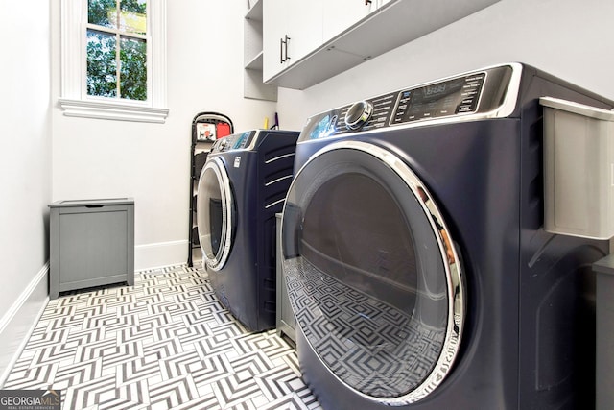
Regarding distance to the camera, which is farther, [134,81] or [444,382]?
[134,81]

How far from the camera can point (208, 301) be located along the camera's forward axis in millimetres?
1891

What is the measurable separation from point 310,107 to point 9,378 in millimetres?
2274

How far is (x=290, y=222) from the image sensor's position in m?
1.04

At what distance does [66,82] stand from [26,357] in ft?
6.08

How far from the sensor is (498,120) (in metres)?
0.51

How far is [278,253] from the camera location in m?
1.42

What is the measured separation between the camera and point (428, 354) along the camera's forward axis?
1.99 ft

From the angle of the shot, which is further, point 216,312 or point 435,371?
point 216,312

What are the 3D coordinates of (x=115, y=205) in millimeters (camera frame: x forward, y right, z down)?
(2059, -1316, 0)

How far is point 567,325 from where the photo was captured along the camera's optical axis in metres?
0.65

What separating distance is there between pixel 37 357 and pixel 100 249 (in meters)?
0.86

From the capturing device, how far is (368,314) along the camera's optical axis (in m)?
0.78

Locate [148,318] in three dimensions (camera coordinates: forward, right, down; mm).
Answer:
(1656, -879, 626)

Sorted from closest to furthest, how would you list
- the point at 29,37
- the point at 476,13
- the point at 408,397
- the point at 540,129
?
the point at 540,129 < the point at 408,397 < the point at 476,13 < the point at 29,37

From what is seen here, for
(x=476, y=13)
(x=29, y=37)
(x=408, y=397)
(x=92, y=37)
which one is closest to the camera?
(x=408, y=397)

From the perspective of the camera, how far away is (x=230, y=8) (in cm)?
274

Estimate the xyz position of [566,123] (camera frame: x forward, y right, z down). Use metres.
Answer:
(0.55, 0.48, -0.15)

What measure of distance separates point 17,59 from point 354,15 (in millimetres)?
1581

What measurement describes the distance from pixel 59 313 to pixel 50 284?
0.30 m

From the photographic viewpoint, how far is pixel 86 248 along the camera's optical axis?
78.1 inches

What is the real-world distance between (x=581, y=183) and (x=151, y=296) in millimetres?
2170

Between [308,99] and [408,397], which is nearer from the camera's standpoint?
[408,397]
